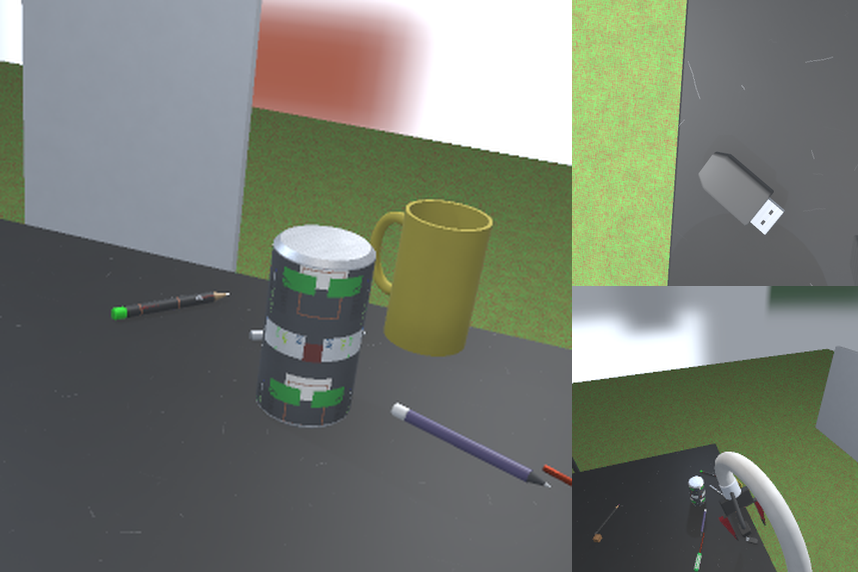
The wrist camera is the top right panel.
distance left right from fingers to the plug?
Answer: 1.1 cm to the right
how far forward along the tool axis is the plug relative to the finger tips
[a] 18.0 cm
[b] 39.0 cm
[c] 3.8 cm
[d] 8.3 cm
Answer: [c]
